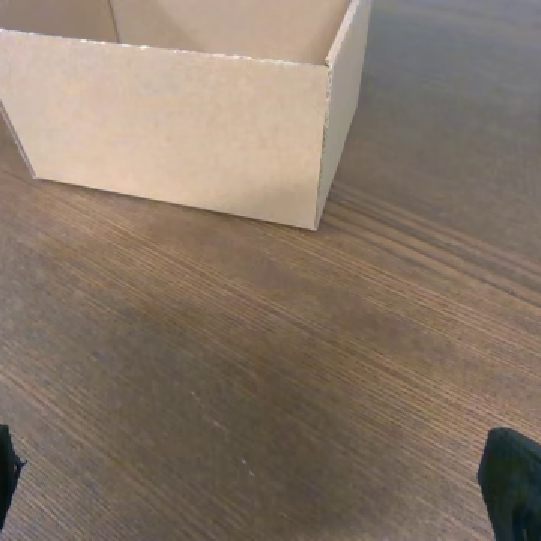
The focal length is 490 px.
In the end effector's frame, what displacement reaches the box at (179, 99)?
1.4 inches to the left, 1.9 inches up, 6.9 inches forward

